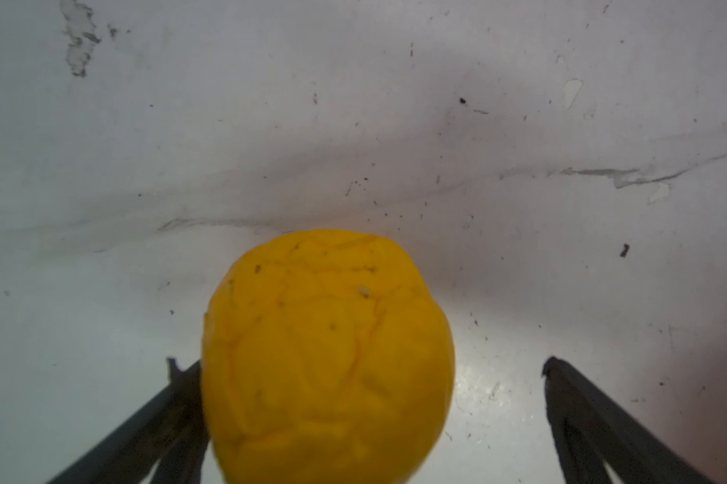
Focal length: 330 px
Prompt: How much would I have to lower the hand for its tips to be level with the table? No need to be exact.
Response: ~3 cm

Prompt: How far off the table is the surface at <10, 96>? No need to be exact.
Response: ~0 cm

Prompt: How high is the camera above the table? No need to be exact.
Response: ~12 cm

